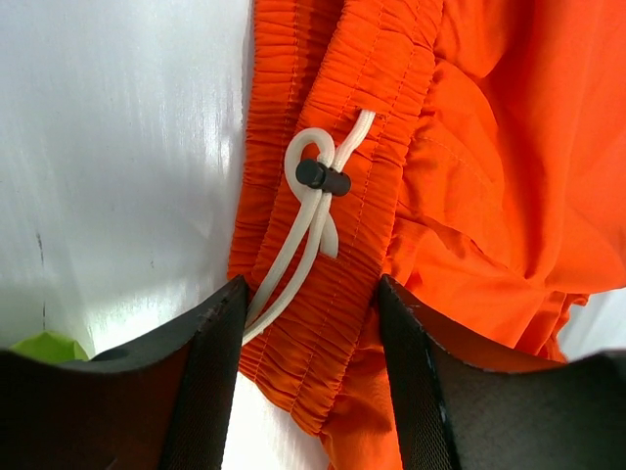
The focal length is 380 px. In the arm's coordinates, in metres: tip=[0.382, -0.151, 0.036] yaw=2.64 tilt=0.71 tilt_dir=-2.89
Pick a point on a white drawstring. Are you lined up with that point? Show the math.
White drawstring: pixel (314, 217)
Spot straight below the gripper: (301, 281)
Error right in the picture ≈ 0.000 m
Error up in the picture ≈ 0.030 m
Picture right, in the arm's axes = (cos(yaw), sin(yaw)) = (cos(2.64), sin(2.64)) = (-0.877, 0.481)
Picture up, in the arm's axes = (-sin(yaw), cos(yaw)) = (-0.481, -0.877)
Move = error right × picture right + error up × picture up = 0.000 × (-0.877, 0.481) + 0.030 × (-0.481, -0.877) = (-0.014, -0.026) m
Goal = tip + move = (0.382, -0.151) + (-0.014, -0.026) = (0.368, -0.177) m
Distance to move = √((-0.014)² + (-0.026)²) = 0.030 m
Lined up (within 0.02 m)? 0.030 ≥ 0.02, so no
